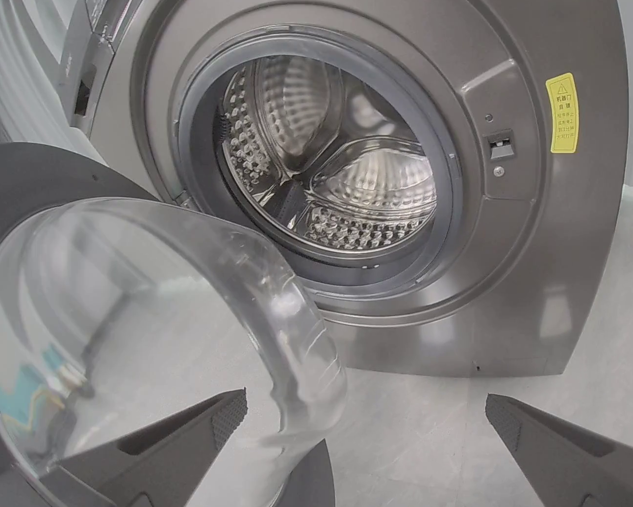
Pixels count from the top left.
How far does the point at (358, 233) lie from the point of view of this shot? It's 450 mm away.
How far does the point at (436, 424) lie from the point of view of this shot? It's 402 mm away.
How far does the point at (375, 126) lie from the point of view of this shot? It's 455 mm away.
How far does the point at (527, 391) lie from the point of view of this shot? It's 335 mm away.
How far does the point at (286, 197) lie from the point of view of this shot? It's 554 mm away.
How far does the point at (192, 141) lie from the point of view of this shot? It's 260 mm away.
